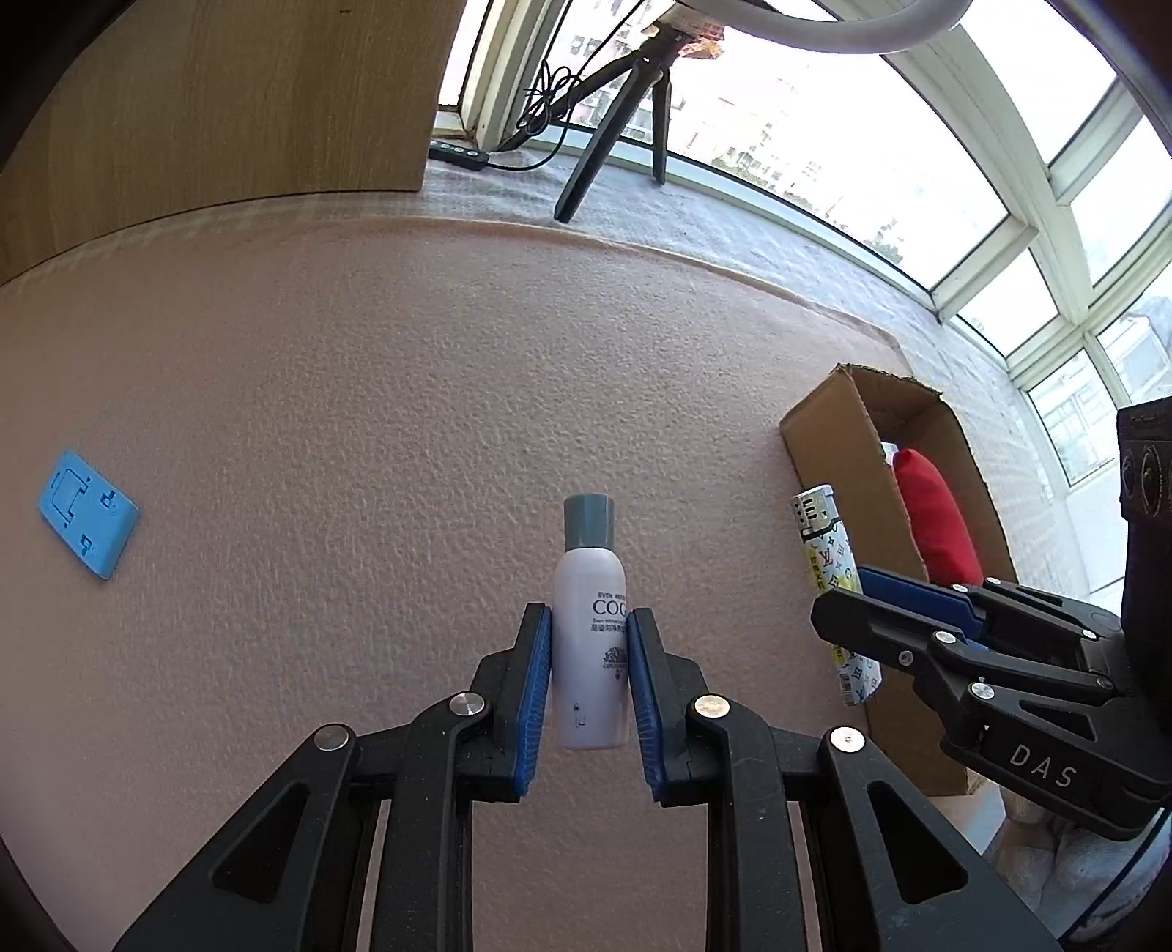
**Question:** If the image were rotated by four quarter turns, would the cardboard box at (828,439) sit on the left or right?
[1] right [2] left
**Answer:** 1

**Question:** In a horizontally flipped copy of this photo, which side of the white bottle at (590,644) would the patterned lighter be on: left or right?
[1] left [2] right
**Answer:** 1

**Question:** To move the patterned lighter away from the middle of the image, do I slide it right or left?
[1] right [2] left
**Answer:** 1

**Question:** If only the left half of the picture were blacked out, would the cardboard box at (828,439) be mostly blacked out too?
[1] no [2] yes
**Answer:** 1

